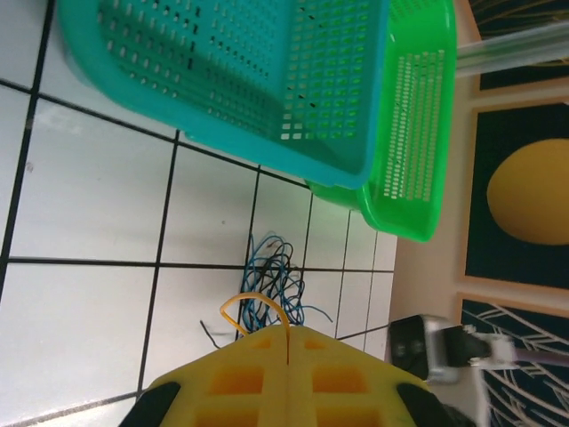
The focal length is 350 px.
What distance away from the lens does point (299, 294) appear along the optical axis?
0.425 meters

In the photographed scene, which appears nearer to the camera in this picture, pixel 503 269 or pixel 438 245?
pixel 503 269

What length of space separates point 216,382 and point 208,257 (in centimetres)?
25.4

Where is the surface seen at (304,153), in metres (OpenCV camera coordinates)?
(0.021, -0.061, 0.344)

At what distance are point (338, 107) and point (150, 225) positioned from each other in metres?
0.202

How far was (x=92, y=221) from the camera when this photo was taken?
239 mm

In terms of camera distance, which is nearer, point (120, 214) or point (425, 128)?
point (120, 214)

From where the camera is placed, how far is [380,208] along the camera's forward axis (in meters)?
0.554

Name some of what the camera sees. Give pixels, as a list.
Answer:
- thin yellow cable (256,294)

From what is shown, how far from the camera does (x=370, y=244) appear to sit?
0.573 meters

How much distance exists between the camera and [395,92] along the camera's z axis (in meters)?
0.582

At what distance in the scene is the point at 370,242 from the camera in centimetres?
57.2

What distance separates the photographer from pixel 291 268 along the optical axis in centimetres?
41.4

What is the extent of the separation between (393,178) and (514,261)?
26.0 cm

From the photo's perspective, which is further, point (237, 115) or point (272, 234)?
point (272, 234)

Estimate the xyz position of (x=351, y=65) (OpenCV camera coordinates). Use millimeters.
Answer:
(66, -144, 336)

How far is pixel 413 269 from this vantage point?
0.693m

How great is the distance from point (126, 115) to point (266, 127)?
0.144 metres
